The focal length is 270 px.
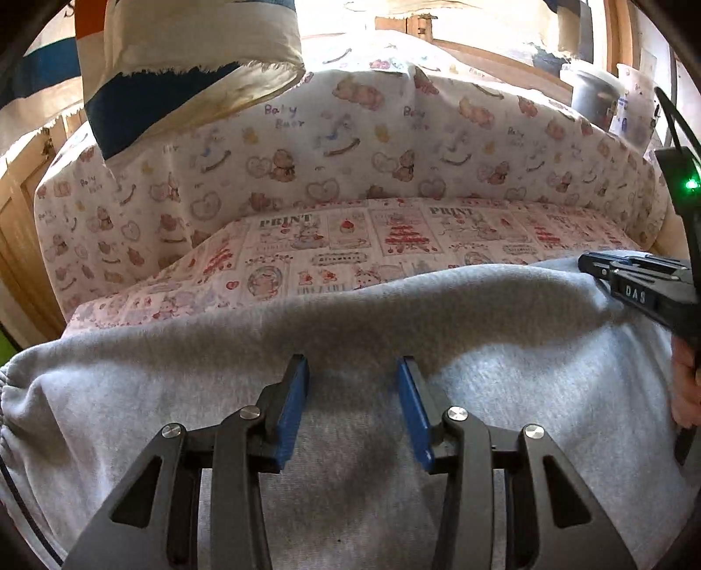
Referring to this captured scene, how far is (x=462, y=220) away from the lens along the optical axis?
257 millimetres

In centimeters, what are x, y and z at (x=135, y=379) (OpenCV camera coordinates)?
(-12.3, 5.0, 11.3)

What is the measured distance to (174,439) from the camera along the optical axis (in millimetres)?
59

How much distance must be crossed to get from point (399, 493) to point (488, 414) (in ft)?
0.162

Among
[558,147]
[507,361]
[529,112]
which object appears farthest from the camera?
[558,147]

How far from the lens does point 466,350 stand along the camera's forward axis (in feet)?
0.388

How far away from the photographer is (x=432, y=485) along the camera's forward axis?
3.26 inches

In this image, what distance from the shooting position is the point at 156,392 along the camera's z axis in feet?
0.362

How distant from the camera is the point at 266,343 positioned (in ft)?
0.418

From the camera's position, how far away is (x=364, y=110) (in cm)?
20.9

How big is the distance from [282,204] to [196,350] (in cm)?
19.2

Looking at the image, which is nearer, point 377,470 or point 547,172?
point 377,470

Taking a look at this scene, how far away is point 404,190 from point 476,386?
0.230 meters

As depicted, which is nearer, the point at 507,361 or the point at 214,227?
the point at 507,361

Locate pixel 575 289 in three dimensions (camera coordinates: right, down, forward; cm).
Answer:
(14.0, -0.2, 12.4)

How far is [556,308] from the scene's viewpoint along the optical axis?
123 millimetres

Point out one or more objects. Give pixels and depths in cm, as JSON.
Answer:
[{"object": "printed sofa cover", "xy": [351, 246], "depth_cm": 22.7}]

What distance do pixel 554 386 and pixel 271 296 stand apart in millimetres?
190
